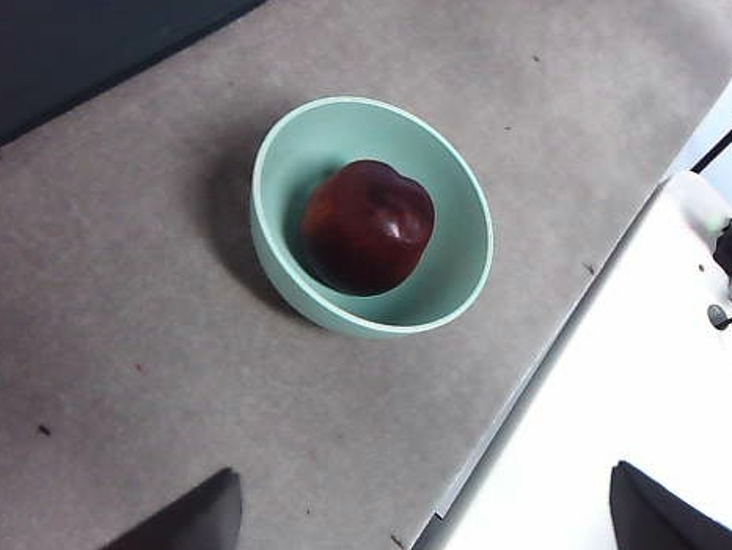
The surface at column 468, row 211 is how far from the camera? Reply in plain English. Maybe 14.4 inches.
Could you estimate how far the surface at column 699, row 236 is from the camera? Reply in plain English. Roughly 20.3 inches from the viewpoint.
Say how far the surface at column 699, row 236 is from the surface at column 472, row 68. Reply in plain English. The distance is about 8.3 inches.
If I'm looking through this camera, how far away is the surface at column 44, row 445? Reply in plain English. Roughly 11.4 inches.
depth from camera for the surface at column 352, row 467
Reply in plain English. About 13.2 inches from the camera.
